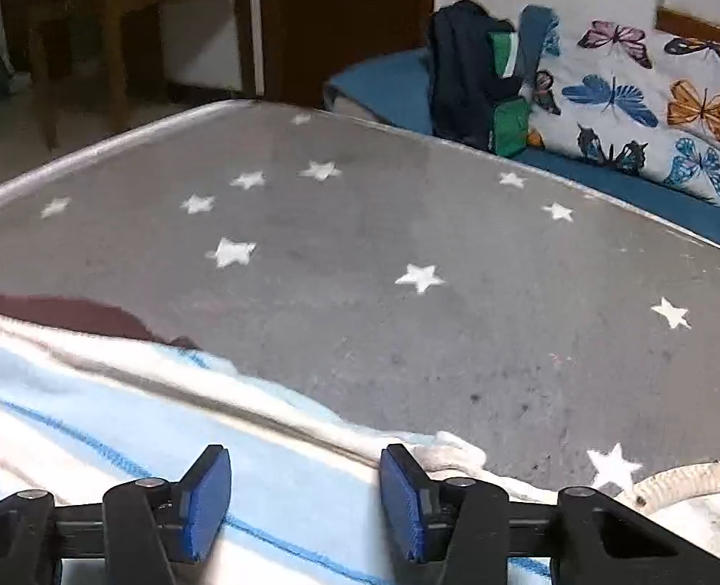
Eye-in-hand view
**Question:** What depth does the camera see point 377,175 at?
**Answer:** 381mm

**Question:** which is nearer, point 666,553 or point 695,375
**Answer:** point 666,553

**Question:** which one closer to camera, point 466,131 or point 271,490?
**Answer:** point 271,490

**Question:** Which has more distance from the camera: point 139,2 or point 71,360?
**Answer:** point 139,2

